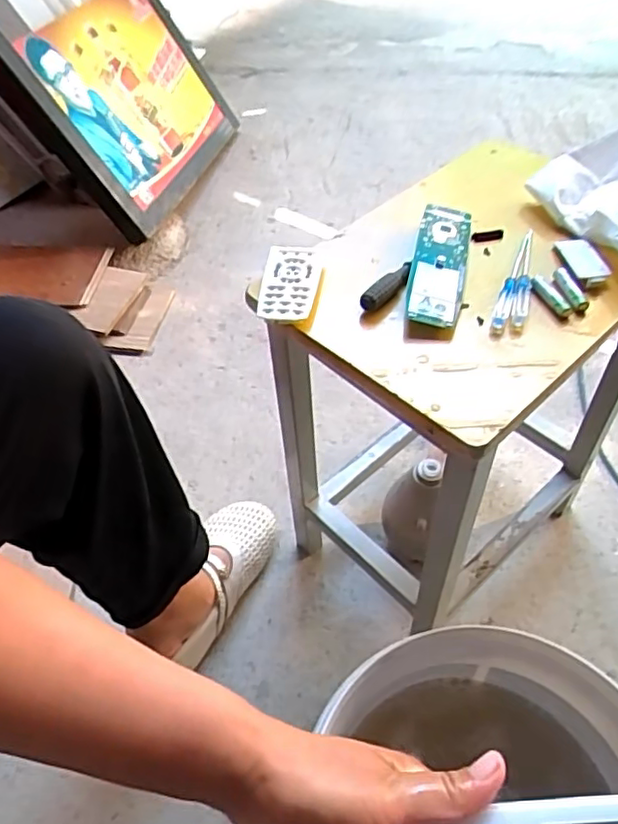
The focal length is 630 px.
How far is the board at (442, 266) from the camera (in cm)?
49.8
